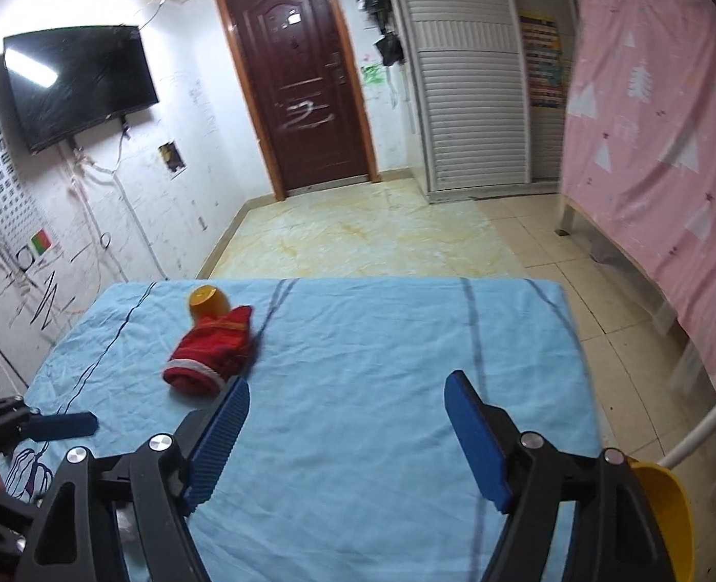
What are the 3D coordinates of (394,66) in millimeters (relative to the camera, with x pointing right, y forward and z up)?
(262, 1699, 1494)

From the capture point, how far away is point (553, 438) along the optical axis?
0.450ft

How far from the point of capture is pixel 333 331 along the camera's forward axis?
23.5 cm

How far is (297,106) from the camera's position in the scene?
2.159 m

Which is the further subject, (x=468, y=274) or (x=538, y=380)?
(x=468, y=274)

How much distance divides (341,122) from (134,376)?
2474 millimetres

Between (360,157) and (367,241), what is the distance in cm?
103.1

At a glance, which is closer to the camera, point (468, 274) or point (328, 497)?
point (328, 497)

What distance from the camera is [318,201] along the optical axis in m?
2.435

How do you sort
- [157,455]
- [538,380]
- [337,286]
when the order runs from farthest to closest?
[337,286] → [538,380] → [157,455]

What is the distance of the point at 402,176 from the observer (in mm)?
2521

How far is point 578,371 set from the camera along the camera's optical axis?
16.3 centimetres

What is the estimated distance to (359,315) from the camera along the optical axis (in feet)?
0.801

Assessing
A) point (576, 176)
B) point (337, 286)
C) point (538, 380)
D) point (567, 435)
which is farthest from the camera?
point (576, 176)

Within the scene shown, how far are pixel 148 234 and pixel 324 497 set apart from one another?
1.595m

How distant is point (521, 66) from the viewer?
1.407 m

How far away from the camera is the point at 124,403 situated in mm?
204

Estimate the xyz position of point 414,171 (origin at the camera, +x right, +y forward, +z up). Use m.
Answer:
(0.444, 2.304, 0.928)

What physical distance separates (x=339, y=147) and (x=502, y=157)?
1284 millimetres

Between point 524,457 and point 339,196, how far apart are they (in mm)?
2503

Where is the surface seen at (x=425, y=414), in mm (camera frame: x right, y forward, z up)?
(39, 170, -71)

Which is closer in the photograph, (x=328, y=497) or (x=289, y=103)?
(x=328, y=497)

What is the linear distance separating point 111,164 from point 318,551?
1.586 m
